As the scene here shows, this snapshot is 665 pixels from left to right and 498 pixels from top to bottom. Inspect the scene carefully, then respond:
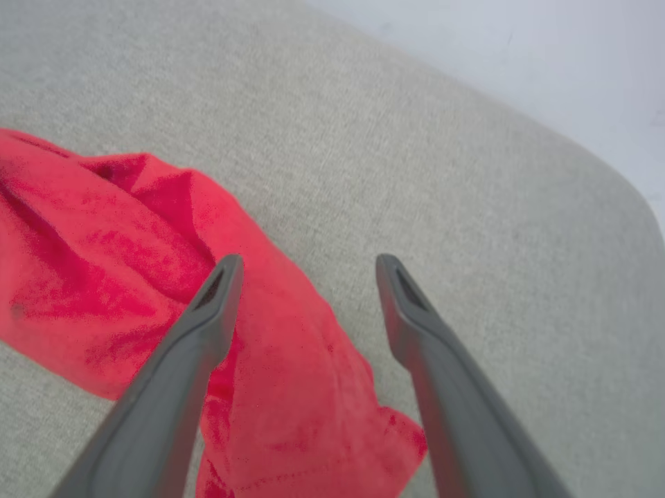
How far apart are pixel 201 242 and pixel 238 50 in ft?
0.577

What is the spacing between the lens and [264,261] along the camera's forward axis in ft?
0.468

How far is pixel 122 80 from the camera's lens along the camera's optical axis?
0.206 meters

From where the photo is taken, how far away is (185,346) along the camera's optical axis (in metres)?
0.074

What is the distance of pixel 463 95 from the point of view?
1.022ft

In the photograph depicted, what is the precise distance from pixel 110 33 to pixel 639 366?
43.3 cm

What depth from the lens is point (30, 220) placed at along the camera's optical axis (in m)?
0.131

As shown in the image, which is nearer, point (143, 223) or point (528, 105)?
point (143, 223)

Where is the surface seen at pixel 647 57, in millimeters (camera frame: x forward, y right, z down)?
(397, 360, -220)

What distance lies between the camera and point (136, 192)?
152 mm

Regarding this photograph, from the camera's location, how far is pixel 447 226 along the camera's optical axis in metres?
0.237

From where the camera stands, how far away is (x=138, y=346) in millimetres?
126

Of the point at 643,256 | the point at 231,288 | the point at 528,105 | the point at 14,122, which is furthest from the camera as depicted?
the point at 528,105

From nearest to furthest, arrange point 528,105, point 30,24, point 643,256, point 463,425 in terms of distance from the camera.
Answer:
point 463,425
point 30,24
point 643,256
point 528,105

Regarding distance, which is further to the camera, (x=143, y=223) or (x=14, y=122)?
(x=14, y=122)

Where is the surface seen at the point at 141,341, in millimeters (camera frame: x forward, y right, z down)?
(126, -74, 36)

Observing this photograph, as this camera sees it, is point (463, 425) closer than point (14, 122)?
Yes

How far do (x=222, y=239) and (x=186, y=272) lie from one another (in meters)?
0.021

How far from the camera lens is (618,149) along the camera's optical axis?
49.6 centimetres

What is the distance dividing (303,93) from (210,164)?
0.307ft

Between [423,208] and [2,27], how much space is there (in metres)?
0.307

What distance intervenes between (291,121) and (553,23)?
0.376 meters

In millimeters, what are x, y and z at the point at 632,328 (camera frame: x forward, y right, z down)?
(254, 214, 57)
